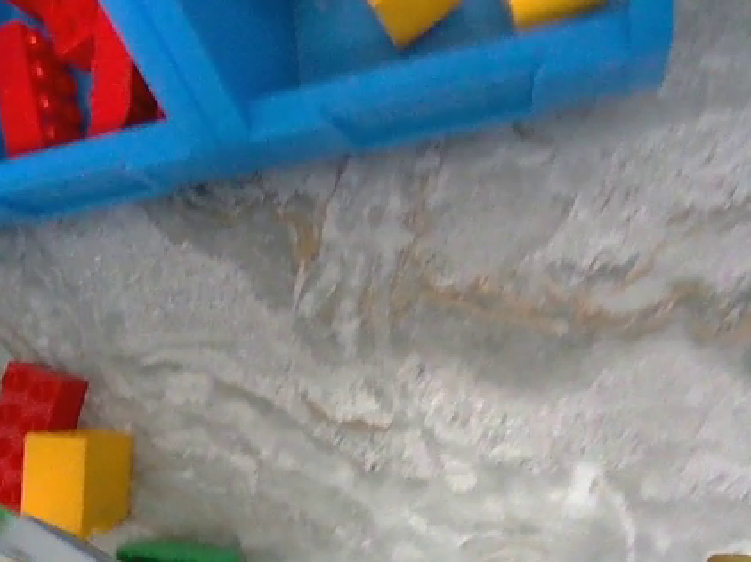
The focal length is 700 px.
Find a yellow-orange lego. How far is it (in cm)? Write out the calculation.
Position in the image: (79, 472)
Endpoints: (24, 483), (130, 483)
Size in pixels = 130 - 24 = 106 px
True size ≈ 4.3 cm
Distance = focal length × true size / size in pixels = 700 × 4.3 / 106 = 28.4 cm
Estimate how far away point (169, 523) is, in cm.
30.6
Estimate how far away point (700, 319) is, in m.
0.248
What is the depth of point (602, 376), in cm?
25.7
